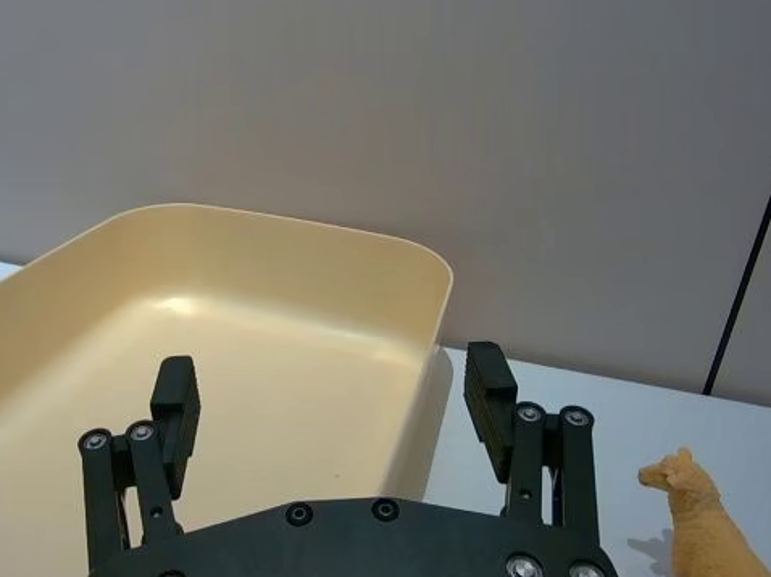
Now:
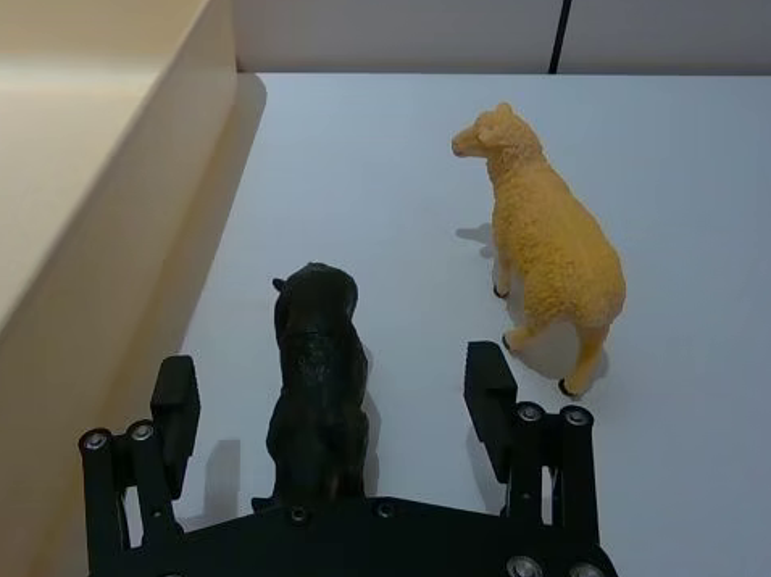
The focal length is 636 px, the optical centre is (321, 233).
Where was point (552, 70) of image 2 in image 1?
[707, 390]
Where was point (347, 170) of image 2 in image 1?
hidden
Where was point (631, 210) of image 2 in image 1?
out of view
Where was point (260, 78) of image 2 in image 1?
[447, 352]
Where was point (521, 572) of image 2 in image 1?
on the gripper
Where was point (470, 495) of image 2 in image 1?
out of view
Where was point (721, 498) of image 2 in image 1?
out of view
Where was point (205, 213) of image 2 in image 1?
[410, 477]
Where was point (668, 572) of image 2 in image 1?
out of view
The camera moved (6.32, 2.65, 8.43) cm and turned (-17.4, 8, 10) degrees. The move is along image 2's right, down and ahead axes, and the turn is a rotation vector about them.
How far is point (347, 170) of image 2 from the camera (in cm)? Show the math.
In image 1: hidden, so can't triangulate
Depth by eye ≈ 30.6 cm
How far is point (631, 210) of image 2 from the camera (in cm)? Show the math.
In image 1: out of view, so can't triangulate
Depth by eye ≈ 28.2 cm
